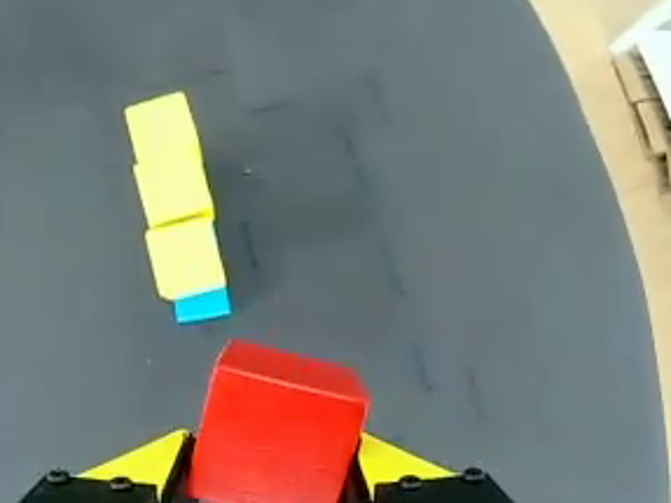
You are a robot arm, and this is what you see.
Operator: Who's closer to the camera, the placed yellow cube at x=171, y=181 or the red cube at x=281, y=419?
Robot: red cube
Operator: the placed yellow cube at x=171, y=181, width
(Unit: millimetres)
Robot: 31
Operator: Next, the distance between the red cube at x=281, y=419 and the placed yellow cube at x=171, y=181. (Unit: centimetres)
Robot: 15.1
